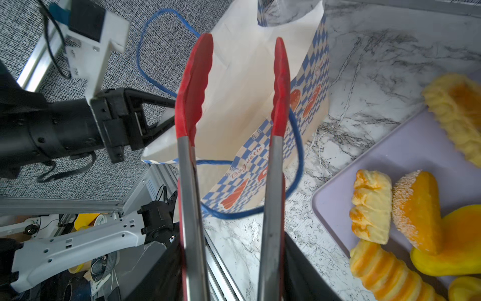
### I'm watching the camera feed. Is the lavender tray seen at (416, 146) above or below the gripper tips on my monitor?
above

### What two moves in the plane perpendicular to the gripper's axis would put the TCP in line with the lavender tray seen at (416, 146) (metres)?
right 0.336, then down 0.053

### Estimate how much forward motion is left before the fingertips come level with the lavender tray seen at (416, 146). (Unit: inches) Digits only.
8.1

